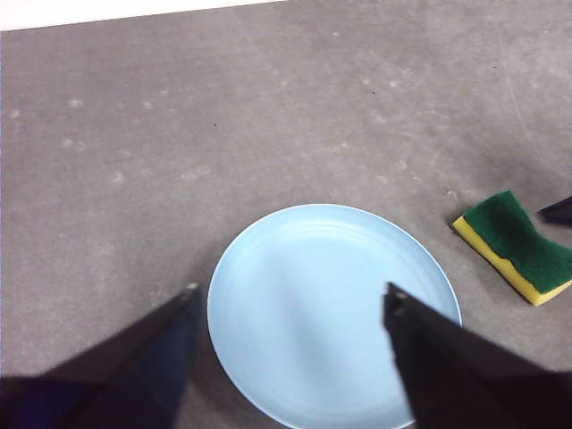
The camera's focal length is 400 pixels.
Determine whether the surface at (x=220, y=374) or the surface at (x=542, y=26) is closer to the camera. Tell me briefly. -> That's the surface at (x=220, y=374).
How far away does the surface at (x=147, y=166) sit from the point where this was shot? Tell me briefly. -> Looks like 43.2 cm.
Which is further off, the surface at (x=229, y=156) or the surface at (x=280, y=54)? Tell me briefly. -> It's the surface at (x=280, y=54).
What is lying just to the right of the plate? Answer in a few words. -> a green and yellow sponge
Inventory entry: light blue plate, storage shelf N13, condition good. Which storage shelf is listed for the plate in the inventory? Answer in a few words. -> shelf N13
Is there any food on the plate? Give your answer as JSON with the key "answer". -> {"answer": "no"}
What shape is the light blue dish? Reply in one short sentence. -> The light blue dish is round.
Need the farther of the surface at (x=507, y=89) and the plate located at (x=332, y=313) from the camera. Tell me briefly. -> It would be the surface at (x=507, y=89).
